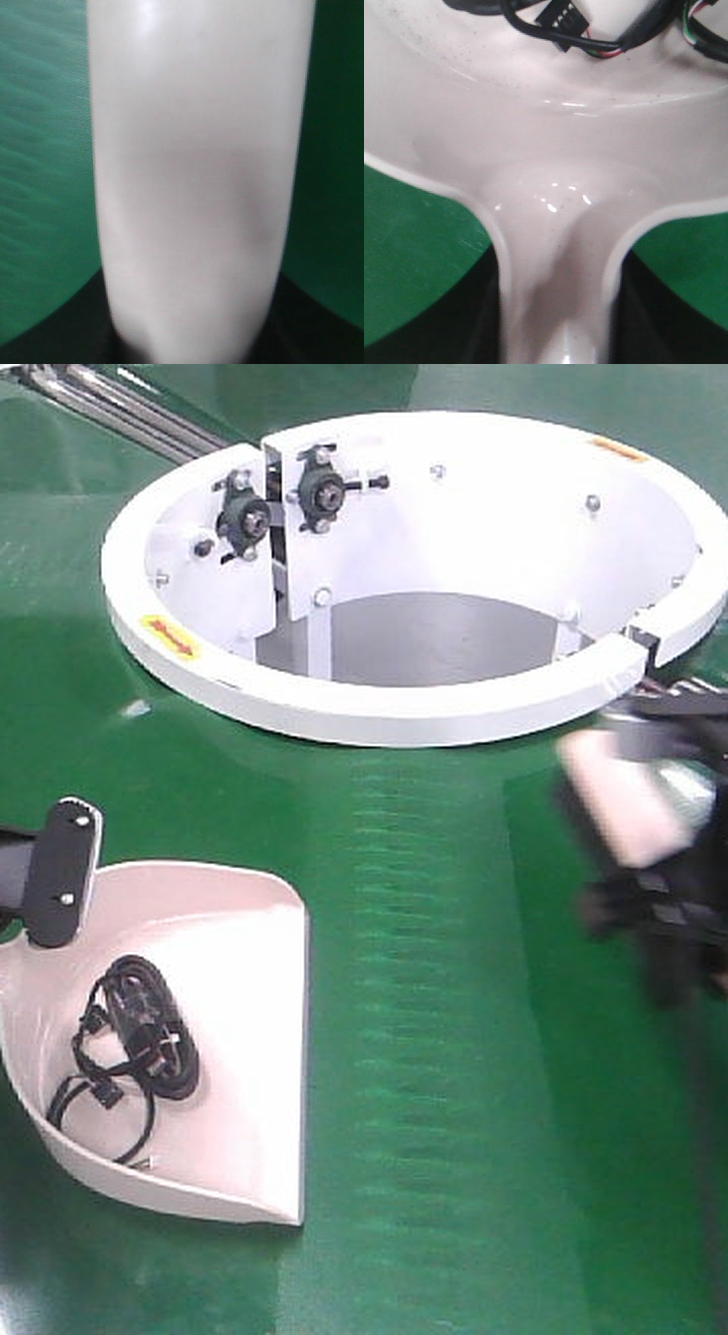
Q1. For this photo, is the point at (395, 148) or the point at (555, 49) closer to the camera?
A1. the point at (395, 148)

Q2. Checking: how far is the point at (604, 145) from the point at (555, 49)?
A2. 4.3 cm

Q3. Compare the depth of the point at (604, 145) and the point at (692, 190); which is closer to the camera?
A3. the point at (692, 190)

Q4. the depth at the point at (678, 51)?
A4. 13.4 cm

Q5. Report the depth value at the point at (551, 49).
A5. 14.4 cm

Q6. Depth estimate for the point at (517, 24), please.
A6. 13.3 cm

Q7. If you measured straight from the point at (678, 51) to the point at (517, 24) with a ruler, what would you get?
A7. 5.9 cm

